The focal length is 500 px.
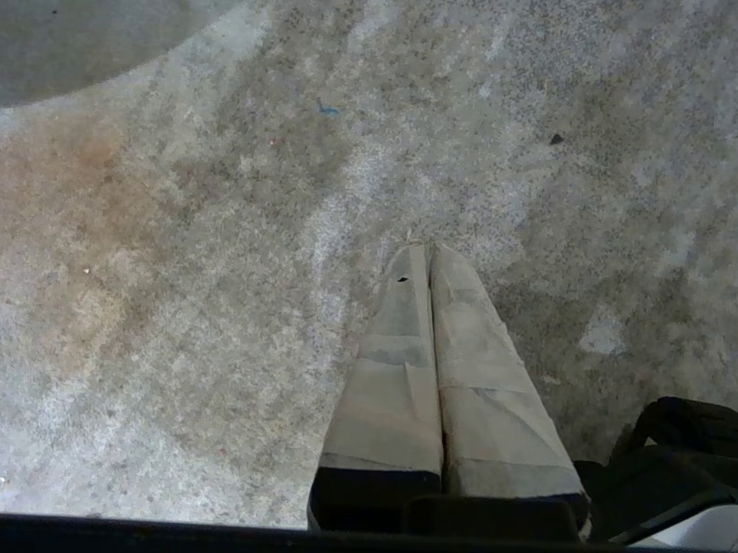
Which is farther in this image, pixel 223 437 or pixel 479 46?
pixel 223 437

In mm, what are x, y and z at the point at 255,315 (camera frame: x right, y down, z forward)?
(-124, 43, 548)

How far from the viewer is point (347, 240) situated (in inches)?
21.09

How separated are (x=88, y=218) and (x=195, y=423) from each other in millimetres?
253

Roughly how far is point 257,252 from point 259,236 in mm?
18

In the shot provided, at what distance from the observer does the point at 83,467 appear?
0.577m

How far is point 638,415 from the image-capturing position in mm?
556

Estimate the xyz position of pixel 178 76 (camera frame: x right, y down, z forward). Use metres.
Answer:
(-0.195, -0.206, 0.516)

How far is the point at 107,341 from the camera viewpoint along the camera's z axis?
55.6cm

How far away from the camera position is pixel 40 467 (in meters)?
0.579

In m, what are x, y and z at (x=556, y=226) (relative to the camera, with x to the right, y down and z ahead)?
(0.200, -0.054, 0.529)

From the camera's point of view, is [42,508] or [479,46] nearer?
[479,46]

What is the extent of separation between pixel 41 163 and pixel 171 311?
0.673 feet

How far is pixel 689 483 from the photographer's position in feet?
1.052

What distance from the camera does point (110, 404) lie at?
0.566 metres

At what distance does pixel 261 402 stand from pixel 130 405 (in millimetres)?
150

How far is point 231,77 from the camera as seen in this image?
0.516 meters

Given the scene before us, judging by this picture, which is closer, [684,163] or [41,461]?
[684,163]

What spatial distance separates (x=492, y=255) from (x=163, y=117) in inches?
14.76

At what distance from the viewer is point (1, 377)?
1.853 feet

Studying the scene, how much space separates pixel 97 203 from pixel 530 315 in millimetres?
483
